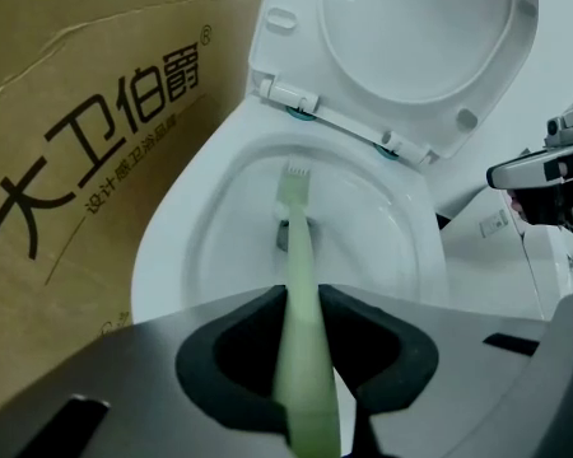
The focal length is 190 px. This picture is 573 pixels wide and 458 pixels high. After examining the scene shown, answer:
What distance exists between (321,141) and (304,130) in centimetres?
3.1

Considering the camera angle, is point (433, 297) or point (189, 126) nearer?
point (433, 297)

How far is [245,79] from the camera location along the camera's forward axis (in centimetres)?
40.7

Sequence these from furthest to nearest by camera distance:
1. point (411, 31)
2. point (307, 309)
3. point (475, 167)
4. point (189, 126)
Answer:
1. point (475, 167)
2. point (189, 126)
3. point (411, 31)
4. point (307, 309)

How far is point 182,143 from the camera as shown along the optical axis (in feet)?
0.996

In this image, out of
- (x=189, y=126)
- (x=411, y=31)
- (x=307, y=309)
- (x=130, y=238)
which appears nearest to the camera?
(x=307, y=309)

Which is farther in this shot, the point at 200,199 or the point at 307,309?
the point at 200,199

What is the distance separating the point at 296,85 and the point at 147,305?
30.7 cm

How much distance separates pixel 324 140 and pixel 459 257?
0.687m

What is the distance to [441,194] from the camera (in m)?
0.646

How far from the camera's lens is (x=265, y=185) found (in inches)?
12.14

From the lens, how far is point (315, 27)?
0.498 ft

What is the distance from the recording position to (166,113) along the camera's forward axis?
227 millimetres

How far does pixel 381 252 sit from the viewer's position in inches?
12.23

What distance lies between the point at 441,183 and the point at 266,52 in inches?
29.73

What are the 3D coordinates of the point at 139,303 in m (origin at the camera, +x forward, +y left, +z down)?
(0.127, 0.111, 0.060)

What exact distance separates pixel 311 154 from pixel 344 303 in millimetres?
270

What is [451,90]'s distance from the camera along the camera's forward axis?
0.164 meters

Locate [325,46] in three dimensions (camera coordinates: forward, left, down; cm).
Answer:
(16.8, -4.6, -22.3)

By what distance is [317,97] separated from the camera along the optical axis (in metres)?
0.233

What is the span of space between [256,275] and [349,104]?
299 mm

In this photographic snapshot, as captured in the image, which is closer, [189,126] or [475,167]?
[189,126]

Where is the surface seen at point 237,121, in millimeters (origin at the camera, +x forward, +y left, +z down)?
(230, 69, -144)
